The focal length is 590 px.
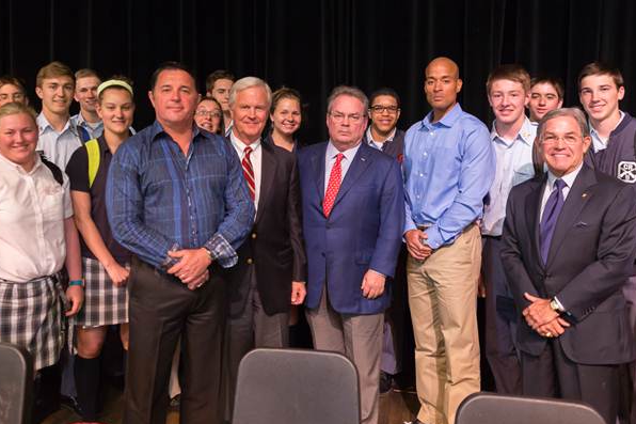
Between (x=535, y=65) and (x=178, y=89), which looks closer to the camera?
(x=178, y=89)

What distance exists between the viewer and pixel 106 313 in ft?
9.68

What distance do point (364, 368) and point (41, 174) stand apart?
1733mm

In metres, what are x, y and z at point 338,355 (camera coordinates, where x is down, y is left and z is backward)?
(0.44, -0.06, -1.89)

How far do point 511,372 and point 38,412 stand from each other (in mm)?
2578

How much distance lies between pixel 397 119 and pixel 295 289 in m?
1.51

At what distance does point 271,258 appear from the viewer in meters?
2.87

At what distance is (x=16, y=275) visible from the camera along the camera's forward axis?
245 cm

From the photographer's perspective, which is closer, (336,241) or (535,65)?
(336,241)

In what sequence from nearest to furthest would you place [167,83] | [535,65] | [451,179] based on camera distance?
[167,83], [451,179], [535,65]

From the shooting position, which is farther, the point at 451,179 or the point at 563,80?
the point at 563,80

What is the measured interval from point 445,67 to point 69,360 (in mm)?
2658

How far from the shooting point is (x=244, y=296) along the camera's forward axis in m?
2.88

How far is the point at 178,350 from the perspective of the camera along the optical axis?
3.45 m

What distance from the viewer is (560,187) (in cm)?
249

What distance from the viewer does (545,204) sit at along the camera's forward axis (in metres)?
2.54

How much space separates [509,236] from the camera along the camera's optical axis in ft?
8.80

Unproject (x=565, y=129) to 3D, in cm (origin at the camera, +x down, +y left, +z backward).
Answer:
(-33, -99, -243)

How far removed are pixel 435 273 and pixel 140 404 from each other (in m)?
1.49

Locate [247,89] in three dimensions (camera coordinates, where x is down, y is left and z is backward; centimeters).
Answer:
(-59, 34, -281)

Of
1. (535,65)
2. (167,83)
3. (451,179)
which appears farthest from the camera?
(535,65)

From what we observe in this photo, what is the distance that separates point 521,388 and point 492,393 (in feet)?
5.50

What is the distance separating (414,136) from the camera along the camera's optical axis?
3119 mm
